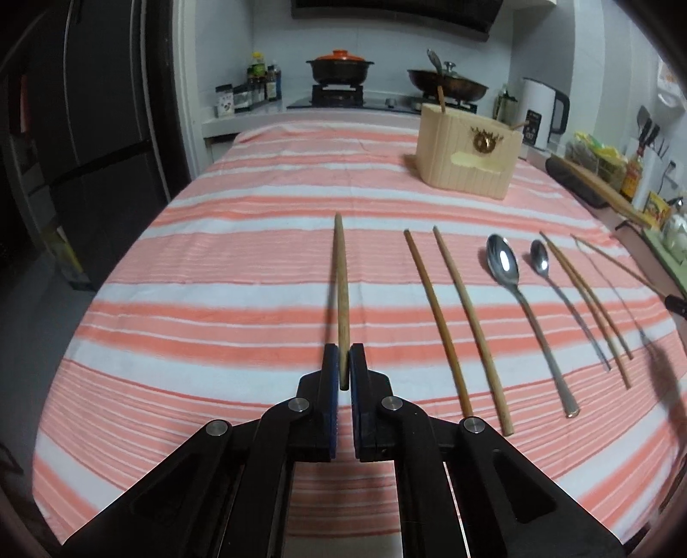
[request] Estimate the camera's range to the pot at pixel (341, 69). Report lengths in centimetres. Return JSON.
[reply] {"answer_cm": 69.8}
[request] From this vantage point, how far off is the long wooden chopstick at pixel (340, 279), in centimetres? Return JSON.
[reply] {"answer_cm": 21.3}
[request] In terms of distance from the camera, by what margin does the point at (392, 173) exceed the point at (398, 454), in centimetres? Return JSON.
[reply] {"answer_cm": 35.2}
[request] the wooden utensil holder at pixel (468, 159) further than 53 cm from cam
Return JSON.
[reply] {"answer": false}
[request] i need the depth for the point at (406, 144)
Report lengths in centimetres. Return JSON.
[reply] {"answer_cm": 56.6}
